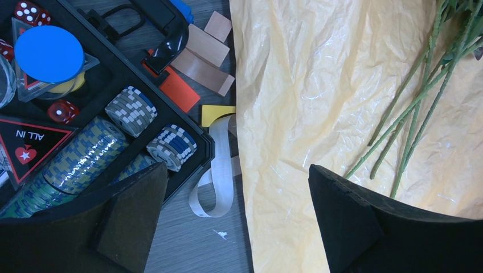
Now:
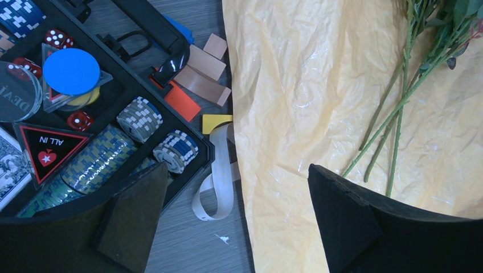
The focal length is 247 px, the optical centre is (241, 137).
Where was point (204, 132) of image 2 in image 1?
[203, 124]
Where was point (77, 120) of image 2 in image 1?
[59, 112]
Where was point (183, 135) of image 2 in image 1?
[180, 130]
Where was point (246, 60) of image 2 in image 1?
[253, 44]
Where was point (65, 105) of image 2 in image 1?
[44, 93]
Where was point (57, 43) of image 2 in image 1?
[30, 19]
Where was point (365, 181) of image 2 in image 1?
[371, 178]
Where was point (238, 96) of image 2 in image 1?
[243, 86]
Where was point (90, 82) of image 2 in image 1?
[73, 67]
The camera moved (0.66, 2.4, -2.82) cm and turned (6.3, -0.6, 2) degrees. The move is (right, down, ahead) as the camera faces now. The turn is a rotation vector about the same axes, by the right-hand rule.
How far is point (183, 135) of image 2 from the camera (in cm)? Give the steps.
Match in image 1: (180, 130)
Lens distortion: small
Corrected for the turn = (180, 130) rotated by (-6.3, 0.6, -2) degrees = (183, 159)
Shift in y = 159 − 135 = 24 px
Pixels from centre = 159 − 137 = 22 px
Depth = (focal length × move down − pixels from centre × move ahead) / shift = (247 × 2.4 − 22 × (-2.82)) / 24 = (592.8 − (-62.04)) / 24 = 654.84 / 24 = 27.3 cm
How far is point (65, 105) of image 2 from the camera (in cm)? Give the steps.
Match in image 1: (44, 93)
Lens distortion: small
Corrected for the turn = (44, 93) rotated by (-6.3, 0.6, -2) degrees = (50, 128)
Shift in y = 128 − 105 = 23 px
Pixels from centre = 128 − 137 = -9 px
Depth = (focal length × move down − pixels from centre × move ahead) / shift = (247 × 2.4 − (-9) × (-2.82)) / 23 = (592.8 − 25.38) / 23 = 567.42 / 23 = 24.7 cm
